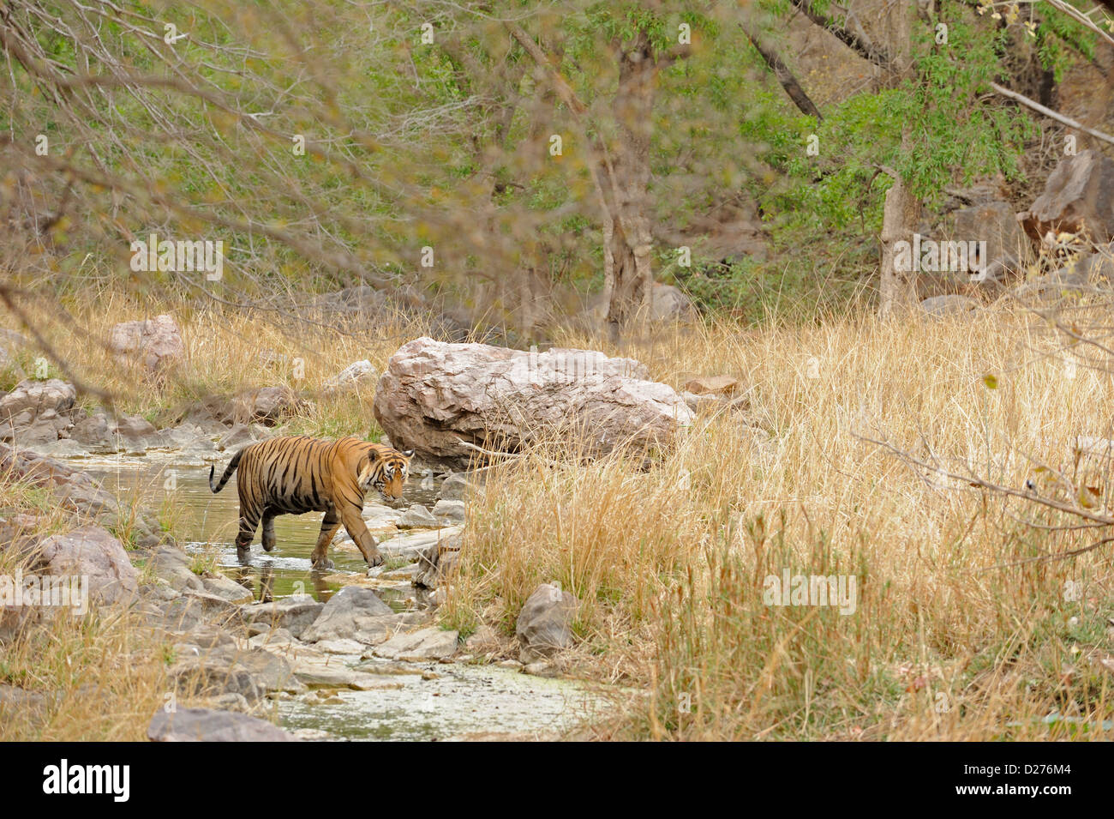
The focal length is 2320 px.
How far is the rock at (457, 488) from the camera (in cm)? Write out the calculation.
Opposite edges: (441, 485), (482, 487)
True size ≈ 34.7 cm
Apparent size = √((482 − 441)² + (487 − 485)²) = 41 px
Distance from the camera = focal length × true size ÷ apparent size = 2320 × 34.7 ÷ 41 = 1963.5 cm
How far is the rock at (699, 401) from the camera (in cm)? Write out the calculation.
Opposite edges: (681, 396), (722, 400)
True size ≈ 33.0 cm
Apparent size = √((722 − 681)² + (400 − 396)²) = 41 px
Distance from the camera = focal length × true size ÷ apparent size = 2320 × 33.0 ÷ 41 = 1867.3 cm
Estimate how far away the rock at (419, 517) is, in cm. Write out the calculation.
Opposite edges: (396, 522), (440, 522)
True size ≈ 32.3 cm
Apparent size = 440 − 396 = 44 px
Distance from the camera = focal length × true size ÷ apparent size = 2320 × 32.3 ÷ 44 = 1703.1 cm
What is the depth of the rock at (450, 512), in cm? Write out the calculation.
Opposite edges: (432, 510), (465, 511)
True size ≈ 24.8 cm
Apparent size = √((465 − 432)² + (511 − 510)²) = 33 px
Distance from the camera = focal length × true size ÷ apparent size = 2320 × 24.8 ÷ 33 = 1743.5 cm
